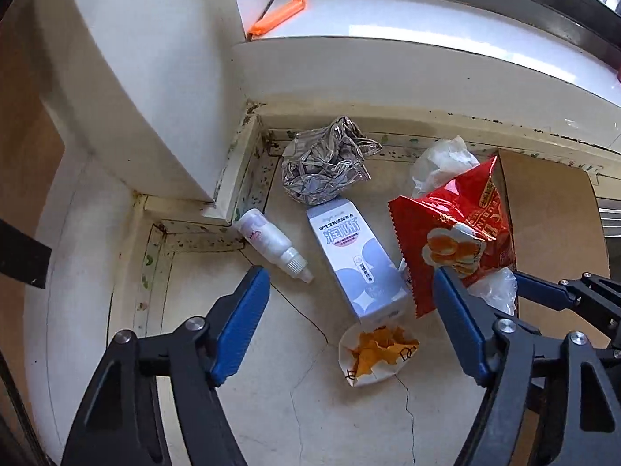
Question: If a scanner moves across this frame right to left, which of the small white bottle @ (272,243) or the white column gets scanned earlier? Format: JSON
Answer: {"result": "the small white bottle"}

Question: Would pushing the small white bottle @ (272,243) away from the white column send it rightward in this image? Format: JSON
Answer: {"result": "yes"}

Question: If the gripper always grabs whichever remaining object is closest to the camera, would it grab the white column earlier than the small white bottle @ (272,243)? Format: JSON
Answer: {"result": "yes"}

